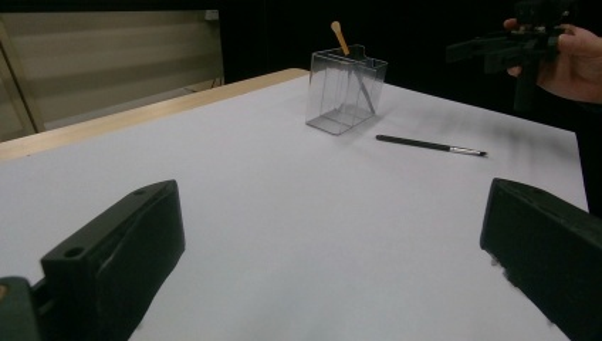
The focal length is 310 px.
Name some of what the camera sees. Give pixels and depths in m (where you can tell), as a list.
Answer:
- gold ferrule [341, 37]: 0.447 m
- clear plastic organizer [348, 93]

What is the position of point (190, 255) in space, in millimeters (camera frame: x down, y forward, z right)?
(63, 232, -83)

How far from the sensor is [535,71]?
0.420 m

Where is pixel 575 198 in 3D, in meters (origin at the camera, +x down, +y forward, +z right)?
(0.032, 0.354, 0.318)

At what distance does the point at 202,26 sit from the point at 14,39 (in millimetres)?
812

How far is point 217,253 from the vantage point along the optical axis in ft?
0.775

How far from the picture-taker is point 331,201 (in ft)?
1.007

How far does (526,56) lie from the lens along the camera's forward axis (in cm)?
39.0

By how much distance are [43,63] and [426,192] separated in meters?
1.468

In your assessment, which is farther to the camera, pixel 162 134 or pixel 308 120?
pixel 308 120

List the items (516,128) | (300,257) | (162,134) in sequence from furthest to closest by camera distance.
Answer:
(516,128)
(162,134)
(300,257)

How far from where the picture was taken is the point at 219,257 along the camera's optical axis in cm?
23.3

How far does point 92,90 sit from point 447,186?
152.2cm

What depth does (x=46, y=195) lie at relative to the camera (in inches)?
10.72

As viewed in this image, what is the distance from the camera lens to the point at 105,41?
131.1 centimetres

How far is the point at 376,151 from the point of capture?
0.407 meters

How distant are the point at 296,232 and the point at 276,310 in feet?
0.247

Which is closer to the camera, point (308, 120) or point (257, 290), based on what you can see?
point (257, 290)
